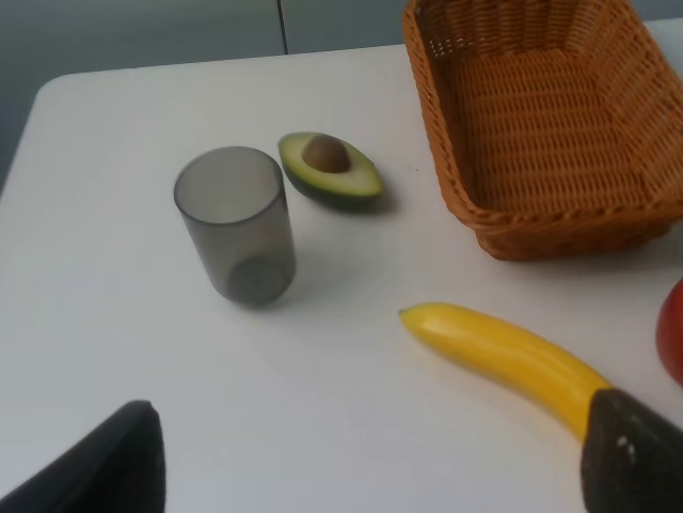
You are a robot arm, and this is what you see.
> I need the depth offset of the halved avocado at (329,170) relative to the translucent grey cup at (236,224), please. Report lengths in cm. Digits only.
11.2
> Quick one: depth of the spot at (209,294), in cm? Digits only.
47.2
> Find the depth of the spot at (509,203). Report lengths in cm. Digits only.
49.3
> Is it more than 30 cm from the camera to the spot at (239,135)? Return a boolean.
true
